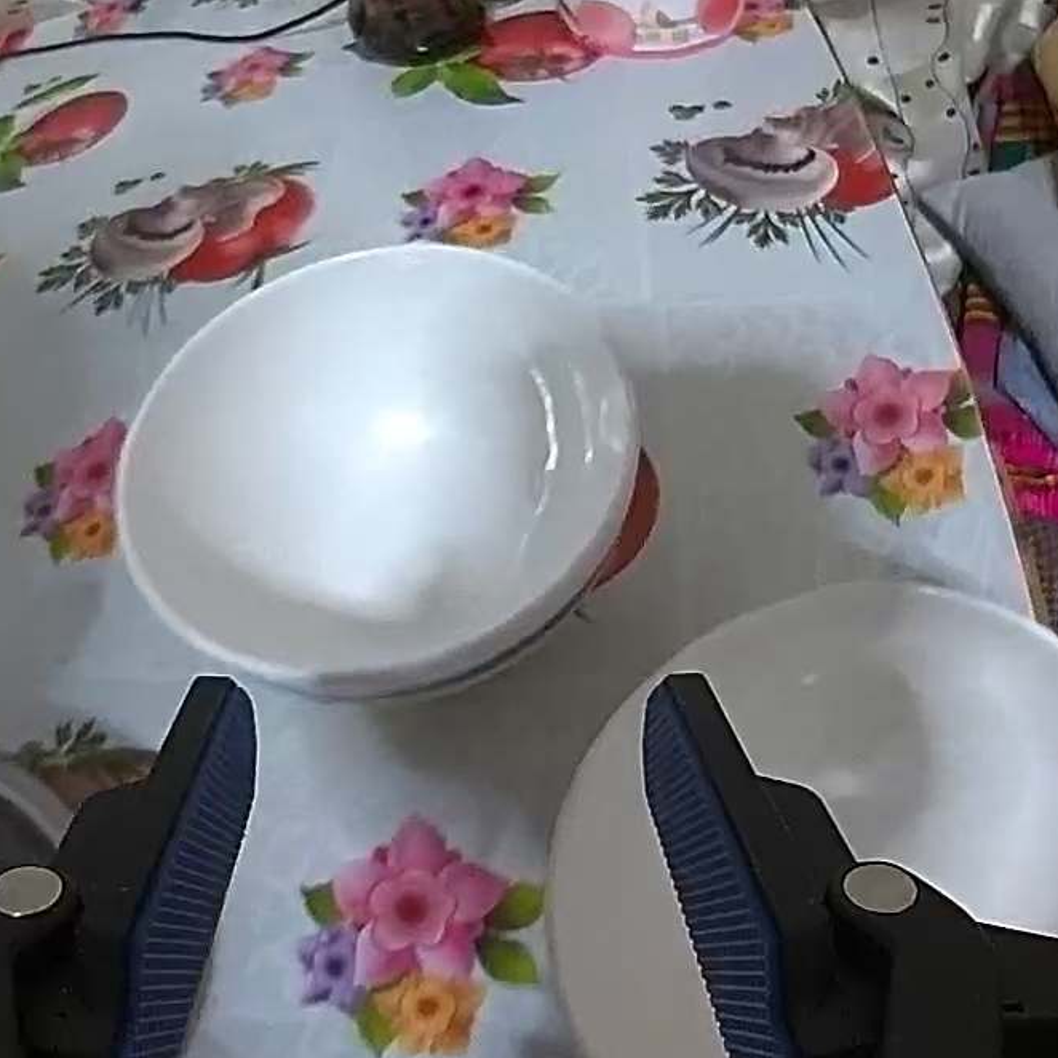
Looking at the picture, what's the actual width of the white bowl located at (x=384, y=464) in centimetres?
Approx. 10.9 centimeters
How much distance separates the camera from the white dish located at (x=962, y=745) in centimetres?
Approx. 16.1 centimeters
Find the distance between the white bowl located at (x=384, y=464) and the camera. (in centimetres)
Approx. 23.5 centimeters
